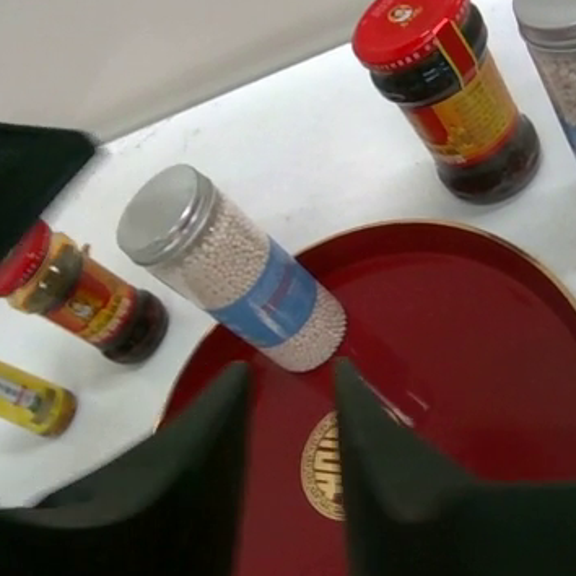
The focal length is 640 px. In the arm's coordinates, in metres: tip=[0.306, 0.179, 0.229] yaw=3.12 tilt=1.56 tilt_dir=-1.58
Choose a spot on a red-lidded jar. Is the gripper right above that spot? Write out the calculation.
Red-lidded jar: at (418, 39)
Where the gripper would land: (563, 574)
Error right in the image ≈ 0.026 m (as if seen from straight overhead; perspective puts the point's pixel left of the landing spot)
Error up in the image ≈ 0.215 m
Image right, in the arm's axes = (cos(yaw), sin(yaw)) = (cos(3.12), sin(3.12)) = (-1.000, 0.022)
Image up, in the arm's axes = (-sin(yaw), cos(yaw)) = (-0.022, -1.000)
Move = error right × image right + error up × image up = 0.026 × (-1.000, 0.022) + 0.215 × (-0.022, -1.000) = (-0.031, -0.214) m
Target = tip + move = (0.306, 0.179) + (-0.031, -0.214) = (0.275, -0.035) m
Distance to move = √((-0.031)² + (-0.214)²) = 0.216 m
Lined up (within 0.02 m)? 0.216 ≥ 0.02, so no
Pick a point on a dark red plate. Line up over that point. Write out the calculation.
Dark red plate: at (466, 334)
Where the gripper would land: (563, 574)
Error right in the image ≈ -0.021 m
Error up in the image ≈ 0.135 m
Image right, in the arm's axes = (cos(yaw), sin(yaw)) = (cos(3.12), sin(3.12)) = (-1.000, 0.022)
Image up, in the arm's axes = (-sin(yaw), cos(yaw)) = (-0.022, -1.000)
Move = error right × image right + error up × image up = -0.021 × (-1.000, 0.022) + 0.135 × (-0.022, -1.000) = (0.018, -0.135) m
Target = tip + move = (0.306, 0.179) + (0.018, -0.135) = (0.324, 0.044) m
Distance to move = √(0.018² + (-0.135)²) = 0.136 m
Lined up already (within 0.02 m)? 0.136 ≥ 0.02, so no
